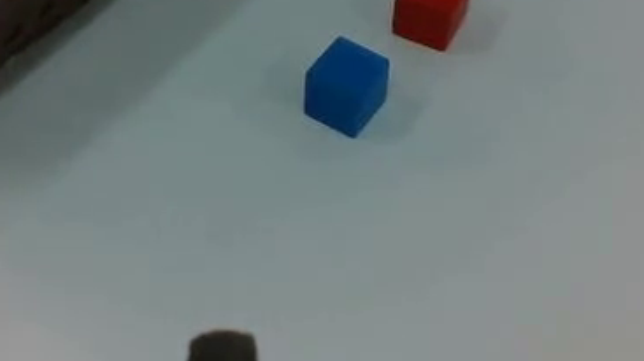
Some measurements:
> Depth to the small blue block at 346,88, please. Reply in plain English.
Looking through the camera, the small blue block at 346,88 is about 48.2 centimeters away.
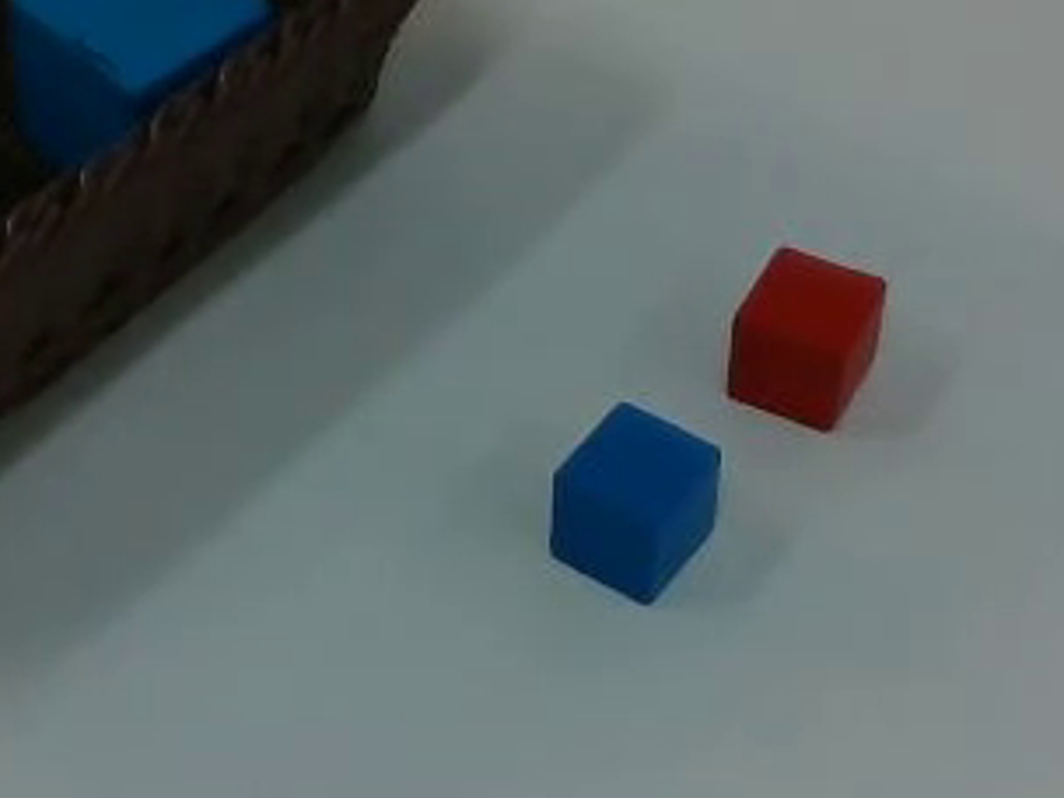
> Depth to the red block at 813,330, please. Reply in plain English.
Looking through the camera, the red block at 813,330 is about 51.7 centimeters away.
